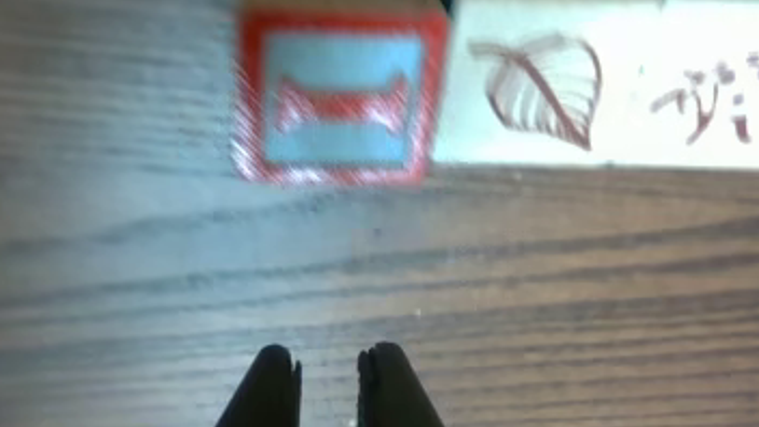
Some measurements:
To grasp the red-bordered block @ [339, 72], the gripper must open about 1.1 inches.
